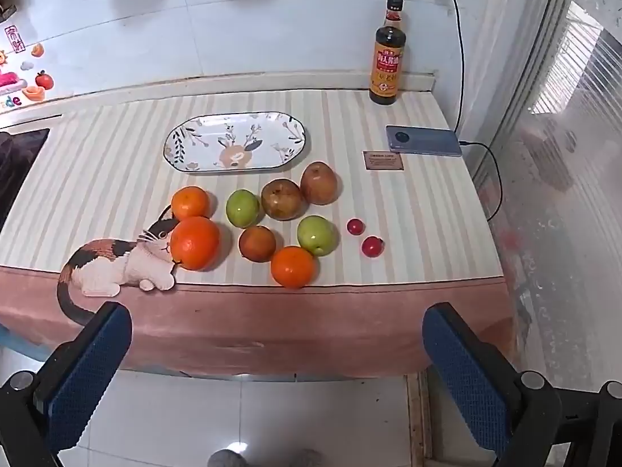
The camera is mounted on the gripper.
If you set the oval white plate @ (227, 142) next to the green apple @ (315, 232) on a table, which would be smaller?
a) the green apple
b) the oval white plate
a
Work out the camera-relative left/right, up/down and forward/back move that takes the green apple @ (315, 232) to the spot where the blue phone @ (407, 140) is.
a) left 20.5cm, down 17.0cm, forward 14.9cm
b) right 20.5cm, down 17.0cm, forward 14.9cm
c) right 20.5cm, up 17.0cm, forward 14.9cm
d) left 20.5cm, up 17.0cm, forward 14.9cm
c
From the oval white plate @ (227, 142) to the small brown card @ (375, 160): what is the 3D move in camera-relative left/right, up/down and forward/back?
a) right 28.5cm, up 3.9cm, back 4.0cm
b) left 28.5cm, down 3.9cm, back 4.0cm
c) right 28.5cm, down 3.9cm, back 4.0cm
d) left 28.5cm, up 3.9cm, back 4.0cm
c
